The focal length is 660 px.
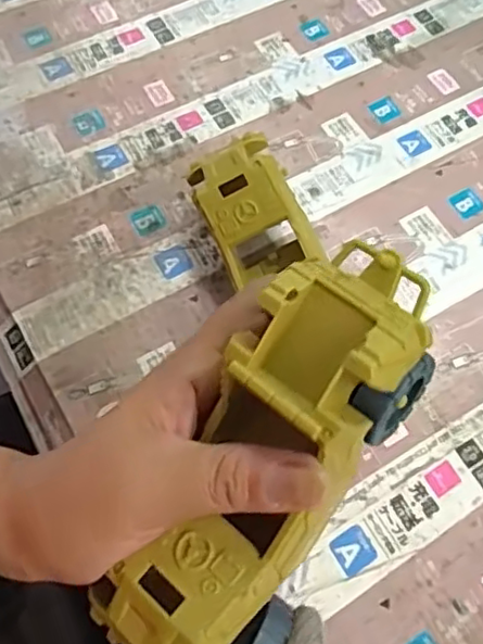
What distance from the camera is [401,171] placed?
1.458ft

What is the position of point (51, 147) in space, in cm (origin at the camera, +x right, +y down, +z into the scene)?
(-13.0, -12.4, 46.1)

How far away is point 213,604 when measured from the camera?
232 mm

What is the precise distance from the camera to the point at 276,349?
0.741 ft

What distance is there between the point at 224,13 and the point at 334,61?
0.10 m

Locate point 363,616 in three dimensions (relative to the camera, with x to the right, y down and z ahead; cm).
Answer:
(6.3, 14.7, 33.9)

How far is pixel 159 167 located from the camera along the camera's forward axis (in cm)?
45.2

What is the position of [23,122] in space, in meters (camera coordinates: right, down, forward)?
(-0.153, -0.144, 0.469)

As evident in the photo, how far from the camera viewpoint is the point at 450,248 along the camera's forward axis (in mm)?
419

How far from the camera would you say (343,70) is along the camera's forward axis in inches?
19.12

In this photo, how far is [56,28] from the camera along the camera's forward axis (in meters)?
0.51

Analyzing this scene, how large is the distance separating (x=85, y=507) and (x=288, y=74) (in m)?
0.37

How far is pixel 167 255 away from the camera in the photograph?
0.42 meters

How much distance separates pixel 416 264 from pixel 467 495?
0.14 m

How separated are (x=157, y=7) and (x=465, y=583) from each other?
46.3cm

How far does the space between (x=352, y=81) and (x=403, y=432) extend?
266 mm

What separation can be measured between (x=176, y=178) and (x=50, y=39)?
0.555 ft

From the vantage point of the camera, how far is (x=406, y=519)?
1.166 feet
